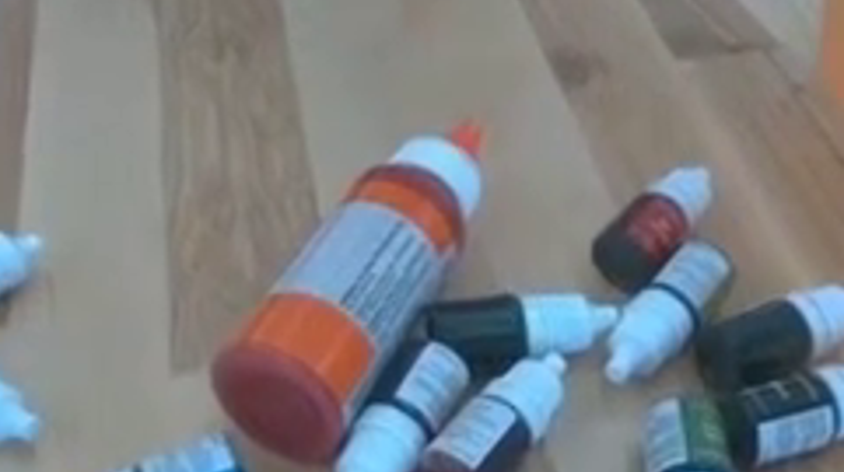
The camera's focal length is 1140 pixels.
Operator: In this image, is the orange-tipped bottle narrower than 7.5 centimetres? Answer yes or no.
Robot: yes
